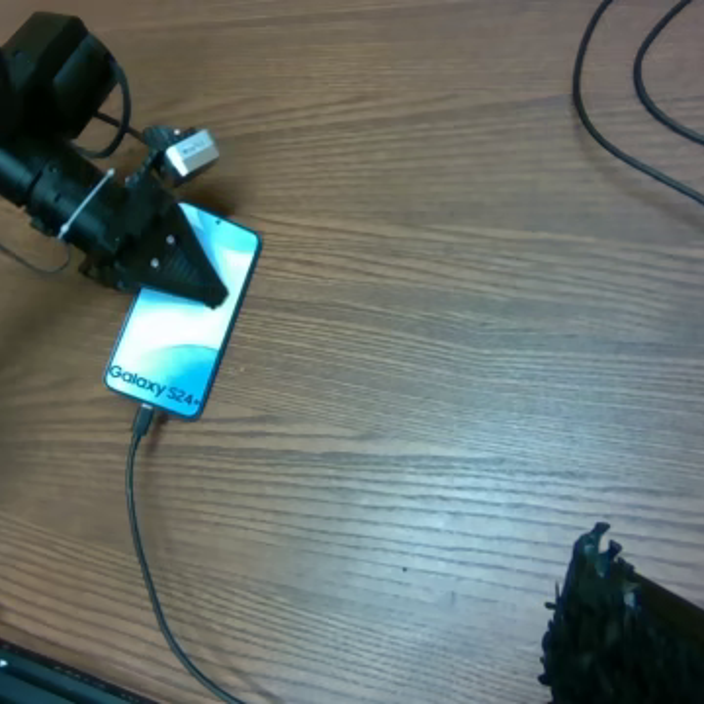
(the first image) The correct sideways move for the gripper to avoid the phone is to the right.
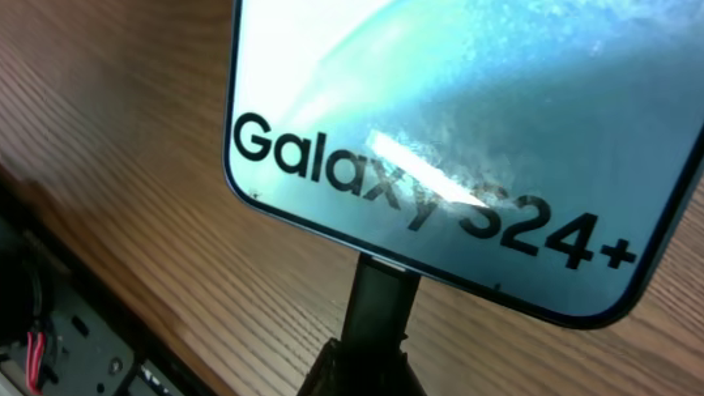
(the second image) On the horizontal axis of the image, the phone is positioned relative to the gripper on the right.
